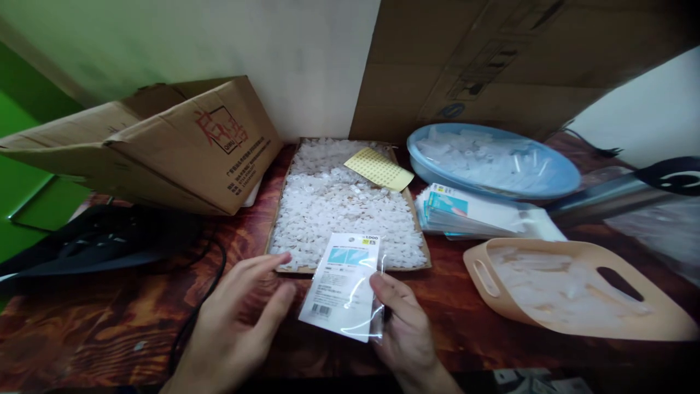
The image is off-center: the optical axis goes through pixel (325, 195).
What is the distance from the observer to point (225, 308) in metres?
0.143

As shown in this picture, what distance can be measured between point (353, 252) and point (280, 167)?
0.367 metres

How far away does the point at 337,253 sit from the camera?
0.809 ft

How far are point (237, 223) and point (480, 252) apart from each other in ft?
1.435

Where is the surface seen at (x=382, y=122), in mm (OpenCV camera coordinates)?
(193, -327, 572)

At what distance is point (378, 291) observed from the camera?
0.610 feet

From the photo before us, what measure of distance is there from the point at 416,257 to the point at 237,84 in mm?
503

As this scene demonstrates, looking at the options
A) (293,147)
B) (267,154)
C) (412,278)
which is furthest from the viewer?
(293,147)

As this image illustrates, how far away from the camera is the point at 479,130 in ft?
1.603

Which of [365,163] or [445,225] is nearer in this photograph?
[445,225]

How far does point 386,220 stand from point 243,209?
309 mm

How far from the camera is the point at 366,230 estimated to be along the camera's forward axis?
32.7cm

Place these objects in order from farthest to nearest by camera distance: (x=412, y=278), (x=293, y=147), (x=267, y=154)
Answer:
(x=293, y=147) > (x=267, y=154) > (x=412, y=278)

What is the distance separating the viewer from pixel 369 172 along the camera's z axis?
40.8cm

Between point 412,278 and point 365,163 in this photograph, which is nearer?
point 412,278

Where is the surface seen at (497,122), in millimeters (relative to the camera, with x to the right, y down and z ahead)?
(498, -282, 490)

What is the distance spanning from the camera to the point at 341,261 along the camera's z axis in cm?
23.2

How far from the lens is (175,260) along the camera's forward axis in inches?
11.52

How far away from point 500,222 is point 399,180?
0.202m

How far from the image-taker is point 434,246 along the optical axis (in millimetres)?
330

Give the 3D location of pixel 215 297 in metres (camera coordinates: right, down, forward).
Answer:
(-0.102, 0.125, 0.157)

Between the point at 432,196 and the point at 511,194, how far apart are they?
0.420 feet
